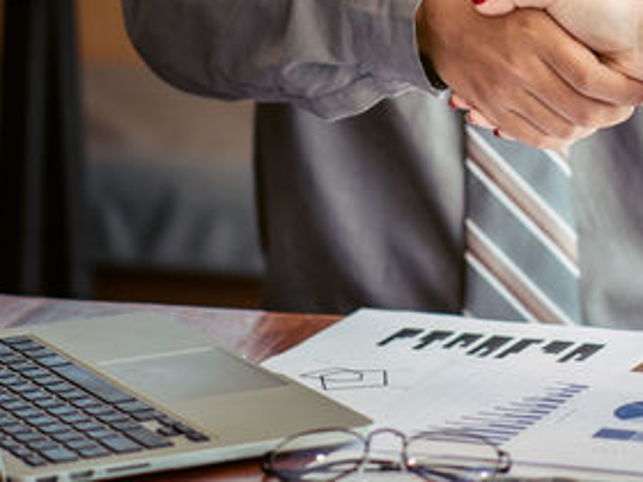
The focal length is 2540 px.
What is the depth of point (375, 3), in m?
1.869
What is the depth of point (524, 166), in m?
2.050
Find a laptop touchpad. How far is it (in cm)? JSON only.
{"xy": [189, 375], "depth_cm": 162.9}
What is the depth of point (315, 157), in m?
2.114
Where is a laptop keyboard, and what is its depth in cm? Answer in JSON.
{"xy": [65, 407], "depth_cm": 156.9}
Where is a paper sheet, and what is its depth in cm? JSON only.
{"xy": [439, 345], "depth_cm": 172.9}
